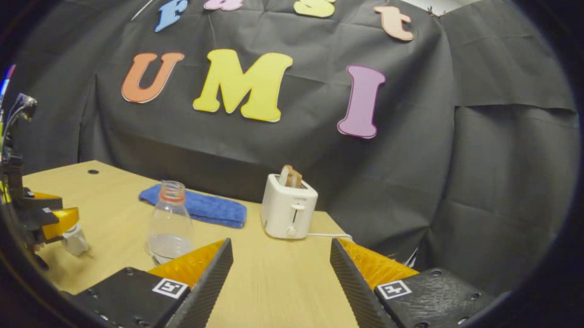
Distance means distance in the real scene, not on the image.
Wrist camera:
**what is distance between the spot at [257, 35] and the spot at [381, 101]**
59.9 cm

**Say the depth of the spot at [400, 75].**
62.2 cm

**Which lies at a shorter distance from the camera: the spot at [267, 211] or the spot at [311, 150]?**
The spot at [267, 211]

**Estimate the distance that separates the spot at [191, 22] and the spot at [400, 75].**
104.1 cm

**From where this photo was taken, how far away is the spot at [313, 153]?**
71.9 cm

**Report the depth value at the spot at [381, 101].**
65.1 cm

